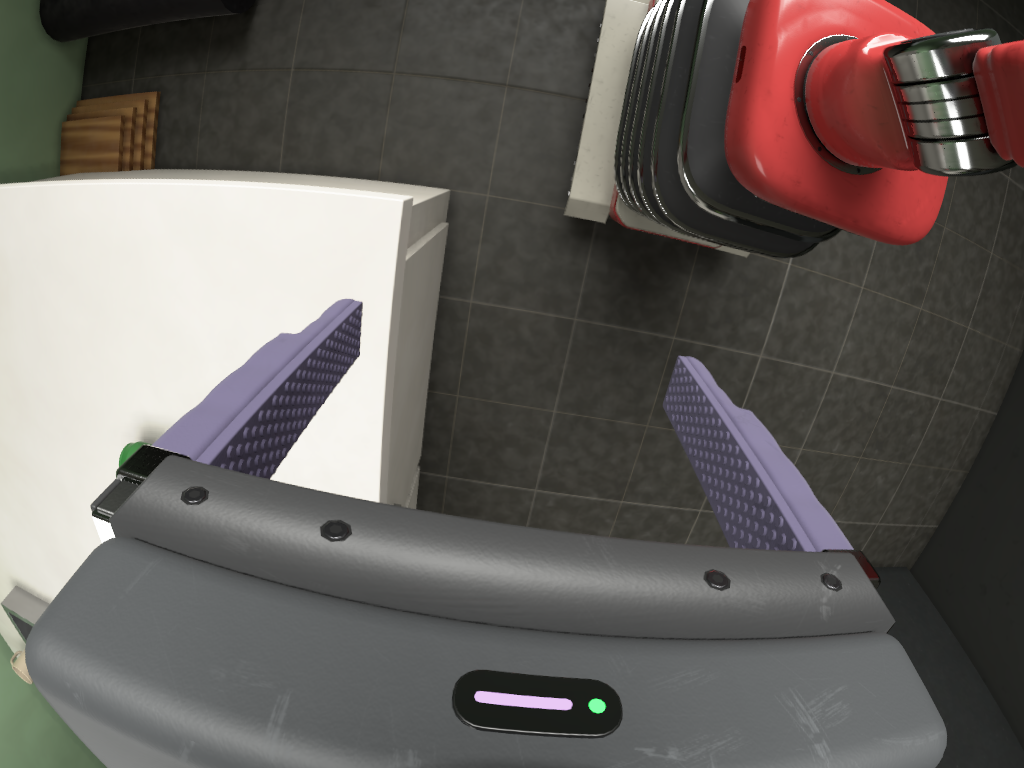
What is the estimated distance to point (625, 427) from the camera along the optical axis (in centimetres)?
159.6

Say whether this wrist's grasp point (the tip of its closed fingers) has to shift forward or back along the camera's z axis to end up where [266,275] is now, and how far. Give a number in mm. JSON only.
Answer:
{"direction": "forward", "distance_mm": 300}

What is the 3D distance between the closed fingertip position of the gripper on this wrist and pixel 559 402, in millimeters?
1366

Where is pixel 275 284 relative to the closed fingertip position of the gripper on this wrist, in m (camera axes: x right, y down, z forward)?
(-0.257, -0.095, 0.304)

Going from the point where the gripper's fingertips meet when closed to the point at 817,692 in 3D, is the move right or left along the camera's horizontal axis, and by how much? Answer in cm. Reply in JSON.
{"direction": "right", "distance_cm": 3.8}

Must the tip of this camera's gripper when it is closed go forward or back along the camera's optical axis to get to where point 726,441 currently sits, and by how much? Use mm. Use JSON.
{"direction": "back", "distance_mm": 57}

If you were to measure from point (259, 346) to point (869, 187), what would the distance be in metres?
0.756

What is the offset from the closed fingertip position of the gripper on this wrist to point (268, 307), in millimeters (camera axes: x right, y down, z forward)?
(-269, -72, 315)

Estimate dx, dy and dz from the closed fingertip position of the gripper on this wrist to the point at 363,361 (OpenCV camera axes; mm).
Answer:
(-163, -12, 339)

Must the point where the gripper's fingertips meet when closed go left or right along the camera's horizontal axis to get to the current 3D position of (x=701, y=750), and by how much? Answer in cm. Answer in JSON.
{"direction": "right", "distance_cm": 1.9}

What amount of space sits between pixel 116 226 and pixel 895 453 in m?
2.331

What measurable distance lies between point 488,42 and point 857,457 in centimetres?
185.2

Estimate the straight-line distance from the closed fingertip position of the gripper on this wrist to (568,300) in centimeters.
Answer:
125.5

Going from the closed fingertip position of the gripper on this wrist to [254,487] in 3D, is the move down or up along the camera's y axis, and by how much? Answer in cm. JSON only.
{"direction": "down", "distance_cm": 2.8}

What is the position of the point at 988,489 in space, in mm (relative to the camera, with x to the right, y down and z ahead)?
(2051, 454, 1535)

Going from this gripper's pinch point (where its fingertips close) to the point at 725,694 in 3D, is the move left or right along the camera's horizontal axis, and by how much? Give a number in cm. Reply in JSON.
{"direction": "right", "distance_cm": 2.4}

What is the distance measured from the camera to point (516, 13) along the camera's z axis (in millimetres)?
1108

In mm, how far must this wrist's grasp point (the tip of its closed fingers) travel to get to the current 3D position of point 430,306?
1048

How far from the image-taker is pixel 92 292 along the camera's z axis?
0.513 m

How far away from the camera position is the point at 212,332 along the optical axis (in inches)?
21.07
